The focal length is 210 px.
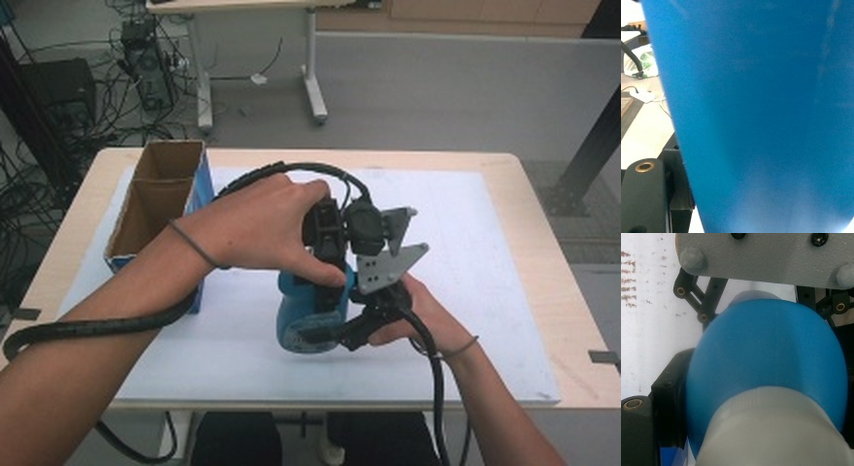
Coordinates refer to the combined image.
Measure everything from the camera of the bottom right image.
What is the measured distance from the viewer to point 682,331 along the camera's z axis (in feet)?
1.107

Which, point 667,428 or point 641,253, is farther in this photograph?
point 641,253

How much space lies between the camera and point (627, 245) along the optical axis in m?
0.294

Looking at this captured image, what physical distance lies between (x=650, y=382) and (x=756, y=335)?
1.122ft

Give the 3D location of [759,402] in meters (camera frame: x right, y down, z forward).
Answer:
(0.006, 0.014, 0.057)

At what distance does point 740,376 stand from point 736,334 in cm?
1.5

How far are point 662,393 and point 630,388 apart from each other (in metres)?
0.349

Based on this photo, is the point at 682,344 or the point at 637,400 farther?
the point at 682,344

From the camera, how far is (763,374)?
0.068 metres

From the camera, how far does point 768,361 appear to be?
69 mm

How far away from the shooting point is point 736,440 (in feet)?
0.156

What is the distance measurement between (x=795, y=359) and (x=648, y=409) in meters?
0.051

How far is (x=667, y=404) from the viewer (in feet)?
0.244

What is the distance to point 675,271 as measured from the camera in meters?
0.309

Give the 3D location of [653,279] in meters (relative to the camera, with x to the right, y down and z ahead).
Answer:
(-0.125, -0.105, 0.311)

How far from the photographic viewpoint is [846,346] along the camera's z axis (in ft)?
1.482
